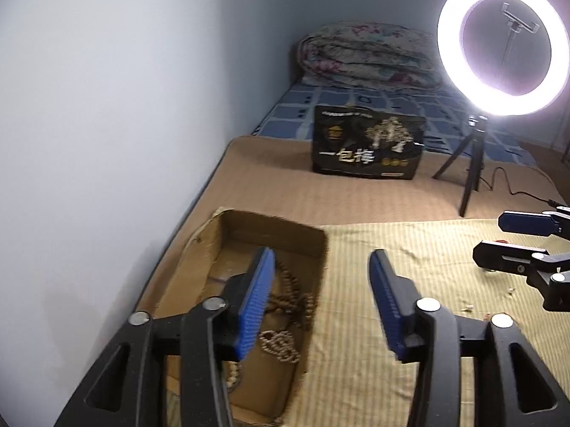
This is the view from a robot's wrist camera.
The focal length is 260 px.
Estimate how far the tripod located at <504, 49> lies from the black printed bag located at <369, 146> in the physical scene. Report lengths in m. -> 0.338 metres
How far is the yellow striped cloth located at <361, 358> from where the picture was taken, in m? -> 0.262 metres
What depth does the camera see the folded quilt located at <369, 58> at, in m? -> 1.055 metres
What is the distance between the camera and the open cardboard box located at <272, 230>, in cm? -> 36.6 centimetres
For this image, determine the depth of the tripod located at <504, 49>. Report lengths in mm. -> 316 millimetres
